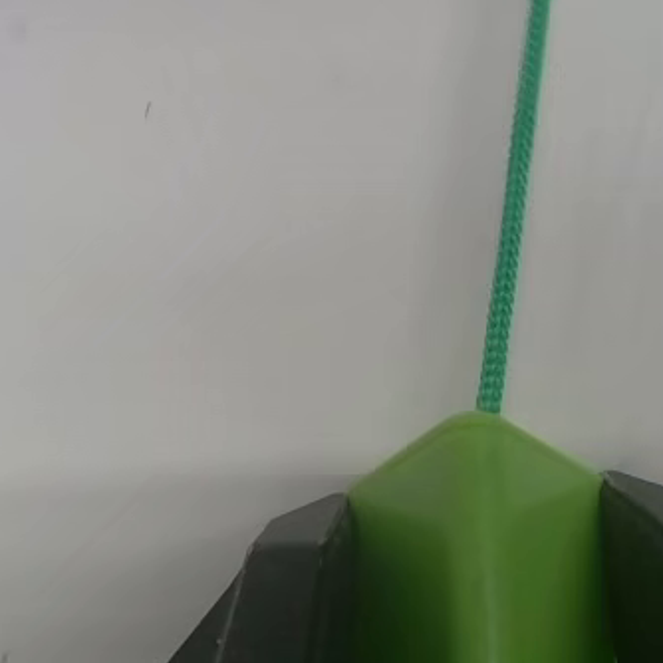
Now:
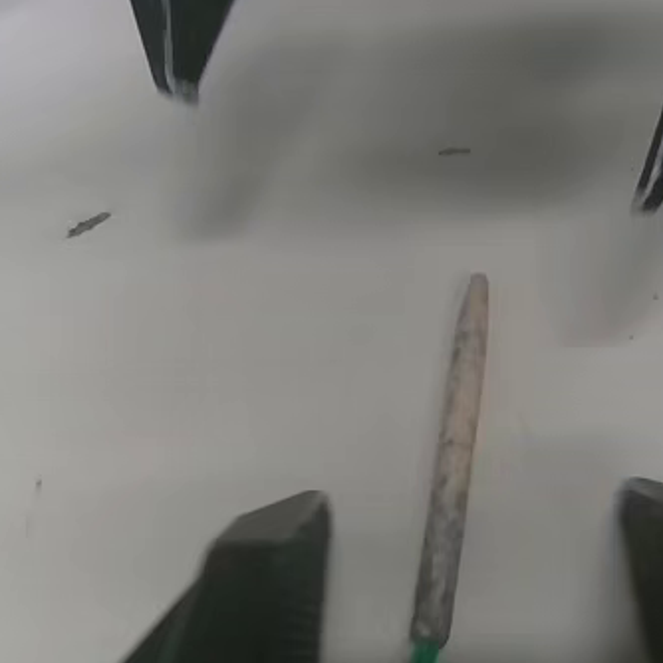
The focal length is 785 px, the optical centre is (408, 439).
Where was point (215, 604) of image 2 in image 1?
on the gripper
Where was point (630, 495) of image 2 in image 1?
on the gripper
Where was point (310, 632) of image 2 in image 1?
on the gripper
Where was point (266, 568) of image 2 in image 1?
on the gripper
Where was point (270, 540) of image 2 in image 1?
on the gripper
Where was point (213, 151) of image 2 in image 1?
out of view
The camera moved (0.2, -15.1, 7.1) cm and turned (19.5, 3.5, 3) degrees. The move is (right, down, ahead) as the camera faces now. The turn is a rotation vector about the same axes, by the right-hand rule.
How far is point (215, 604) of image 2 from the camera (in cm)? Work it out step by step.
Same point in image 1: it moves with the camera, so can't triangulate
Depth by eye ≈ 6.8 cm
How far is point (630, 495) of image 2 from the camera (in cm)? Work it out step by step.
Same point in image 1: it moves with the camera, so can't triangulate
Depth by eye ≈ 9.5 cm
